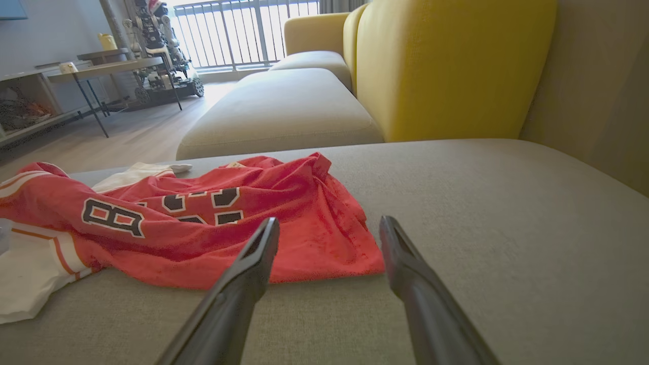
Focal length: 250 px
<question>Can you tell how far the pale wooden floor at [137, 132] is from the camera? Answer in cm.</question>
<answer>~177.6 cm</answer>
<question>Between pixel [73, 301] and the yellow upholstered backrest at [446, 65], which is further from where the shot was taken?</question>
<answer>the yellow upholstered backrest at [446, 65]</answer>
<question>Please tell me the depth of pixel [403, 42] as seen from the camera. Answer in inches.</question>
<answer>~20.5 in</answer>
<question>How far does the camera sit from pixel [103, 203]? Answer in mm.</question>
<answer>~225 mm</answer>
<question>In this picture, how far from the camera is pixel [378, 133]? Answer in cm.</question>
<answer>~65.0 cm</answer>
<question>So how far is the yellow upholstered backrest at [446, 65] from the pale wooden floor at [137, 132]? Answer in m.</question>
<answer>~2.046 m</answer>
